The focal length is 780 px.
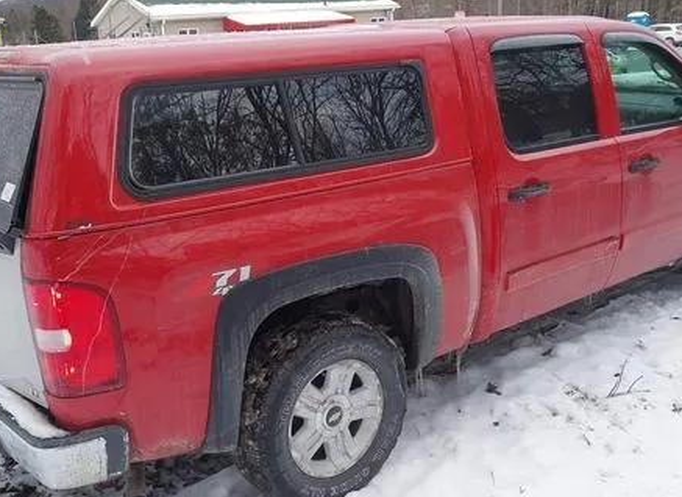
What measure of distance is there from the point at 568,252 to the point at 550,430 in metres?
0.89

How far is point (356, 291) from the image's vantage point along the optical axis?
338 cm

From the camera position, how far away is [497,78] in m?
3.58

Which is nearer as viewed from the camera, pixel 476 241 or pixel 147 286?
pixel 147 286

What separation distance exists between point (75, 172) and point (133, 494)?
60.0 inches

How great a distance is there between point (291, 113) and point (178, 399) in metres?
1.13

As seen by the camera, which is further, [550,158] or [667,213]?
[667,213]

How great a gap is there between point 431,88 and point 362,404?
1.36 metres

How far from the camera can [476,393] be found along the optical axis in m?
4.09

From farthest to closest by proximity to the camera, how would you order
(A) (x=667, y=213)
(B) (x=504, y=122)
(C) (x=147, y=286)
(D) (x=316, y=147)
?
(A) (x=667, y=213) → (B) (x=504, y=122) → (D) (x=316, y=147) → (C) (x=147, y=286)

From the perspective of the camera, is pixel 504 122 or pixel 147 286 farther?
pixel 504 122

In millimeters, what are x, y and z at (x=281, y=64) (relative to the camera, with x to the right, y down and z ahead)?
(-221, -684, 2927)

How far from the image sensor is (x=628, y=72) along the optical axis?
4319 mm

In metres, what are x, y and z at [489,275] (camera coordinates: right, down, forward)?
(0.68, 0.13, 3.59)

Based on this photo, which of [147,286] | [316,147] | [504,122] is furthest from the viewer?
[504,122]

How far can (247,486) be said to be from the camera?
344 centimetres

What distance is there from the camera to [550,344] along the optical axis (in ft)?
15.1

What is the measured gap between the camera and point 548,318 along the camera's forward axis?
492cm

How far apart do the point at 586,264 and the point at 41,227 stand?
109 inches

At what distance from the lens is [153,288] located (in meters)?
2.55

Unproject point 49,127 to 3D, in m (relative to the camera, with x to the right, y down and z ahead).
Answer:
(-0.92, -0.38, 2.45)

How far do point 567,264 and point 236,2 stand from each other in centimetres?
3812

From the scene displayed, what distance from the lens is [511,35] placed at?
3.70 metres
